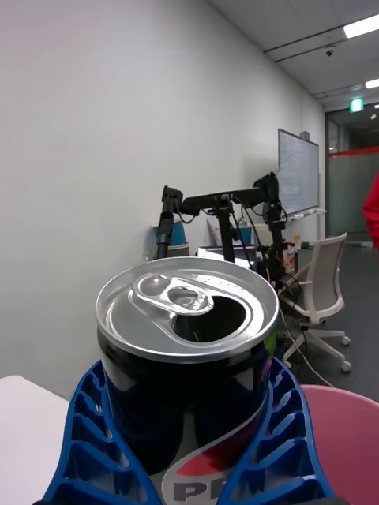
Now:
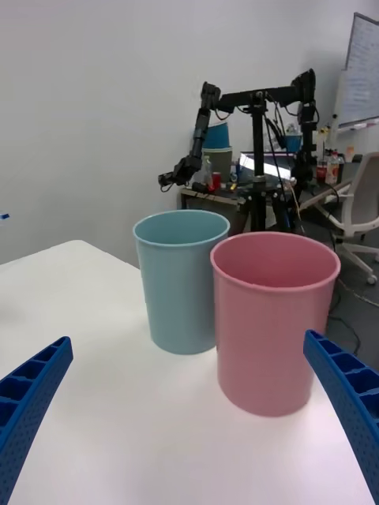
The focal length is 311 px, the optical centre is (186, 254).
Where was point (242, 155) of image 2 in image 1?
[200, 250]
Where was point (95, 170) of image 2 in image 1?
[42, 277]
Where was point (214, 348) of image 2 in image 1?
out of view
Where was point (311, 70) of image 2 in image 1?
[272, 173]
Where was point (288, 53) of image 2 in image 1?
[229, 158]
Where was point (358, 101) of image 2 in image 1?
[293, 195]
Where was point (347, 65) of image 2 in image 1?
[280, 167]
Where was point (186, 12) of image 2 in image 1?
[136, 125]
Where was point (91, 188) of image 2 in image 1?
[37, 298]
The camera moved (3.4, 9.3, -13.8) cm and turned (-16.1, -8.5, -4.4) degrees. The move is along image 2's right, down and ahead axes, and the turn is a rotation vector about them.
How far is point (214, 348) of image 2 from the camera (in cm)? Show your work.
Match in image 1: out of view, so can't triangulate
Depth by eye ≈ 57.0 cm
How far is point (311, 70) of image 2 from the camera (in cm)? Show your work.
Match in image 1: (272, 173)
Lens distortion: too large to triangulate
Depth by eye ≈ 88.0 cm
